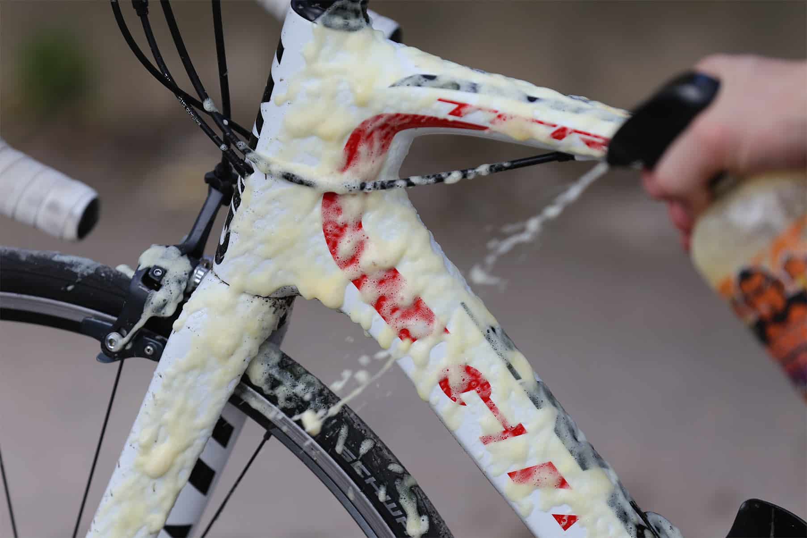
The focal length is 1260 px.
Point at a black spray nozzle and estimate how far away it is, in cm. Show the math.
Position in the image: (661, 119)
Edge pixels: (611, 165), (710, 77)
Size in pixels = √((710 − 611)² + (165 − 77)²) = 132 px
Actual size ≈ 8.5 cm
Distance = focal length × actual size / size in pixels = 1260 × 8.5 / 132 = 81.1 cm
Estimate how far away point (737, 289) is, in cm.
82.8
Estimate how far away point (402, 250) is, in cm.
98.6
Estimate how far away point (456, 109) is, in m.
0.924
